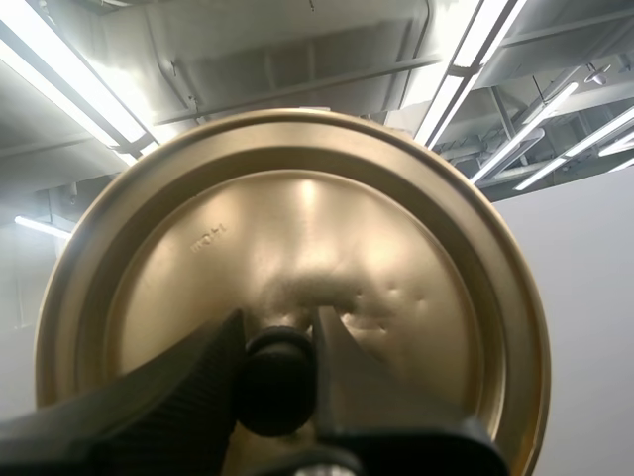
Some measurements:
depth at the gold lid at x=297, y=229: 14.6 cm.
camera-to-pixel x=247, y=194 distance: 15.0 cm.
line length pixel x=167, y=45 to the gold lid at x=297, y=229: 192.1 cm.
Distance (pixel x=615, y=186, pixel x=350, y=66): 176.3 cm.
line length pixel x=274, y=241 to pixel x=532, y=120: 362.0 cm.
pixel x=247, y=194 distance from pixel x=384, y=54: 211.9 cm.
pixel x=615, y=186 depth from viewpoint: 51.8 cm.
